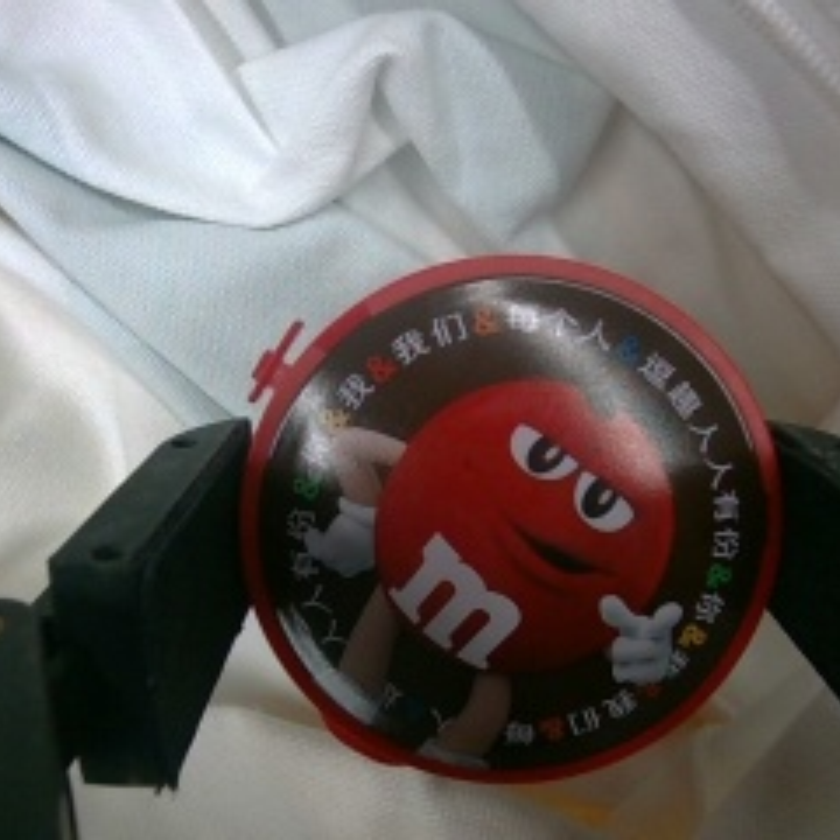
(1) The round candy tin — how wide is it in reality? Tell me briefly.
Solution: I'd say 5.5 cm.
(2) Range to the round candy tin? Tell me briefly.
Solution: 7.6 cm, roughly.
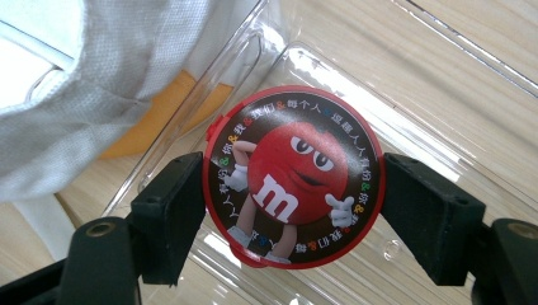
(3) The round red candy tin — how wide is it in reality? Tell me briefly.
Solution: I'd say 5.2 cm.
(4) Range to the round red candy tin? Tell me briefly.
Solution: 7.7 cm, roughly.
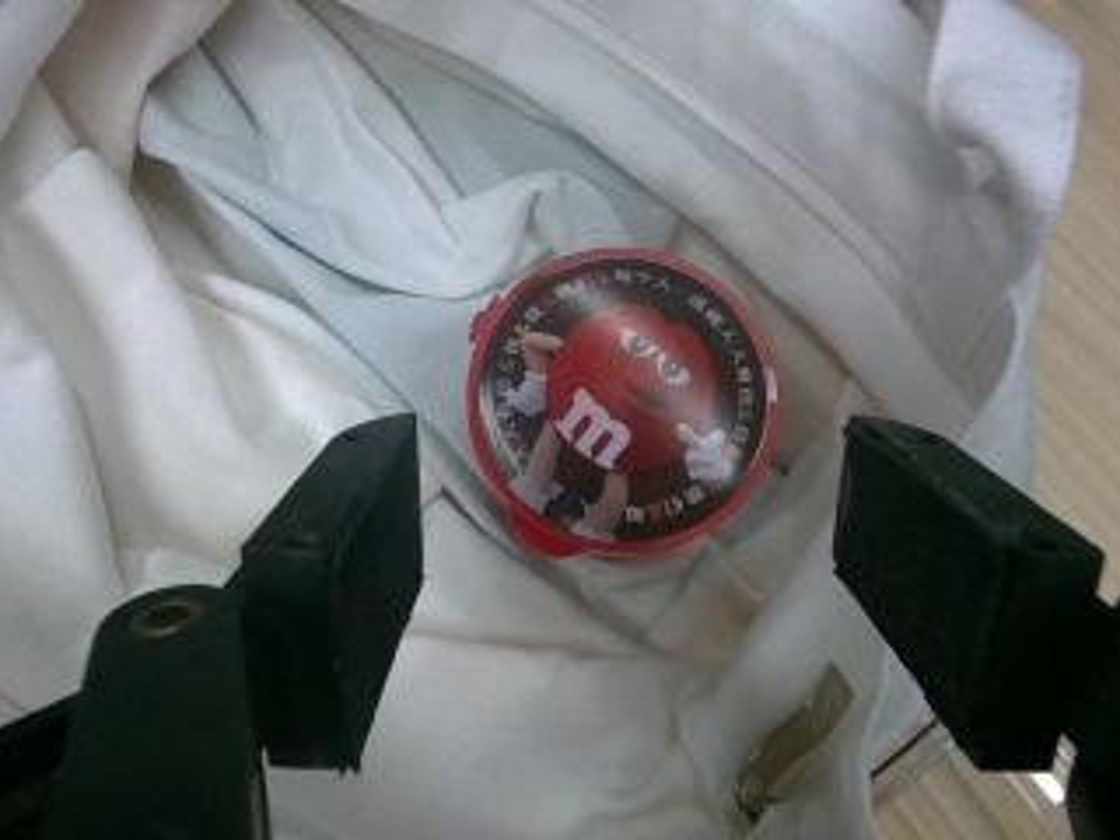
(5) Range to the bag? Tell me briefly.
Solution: 23.3 cm, roughly.
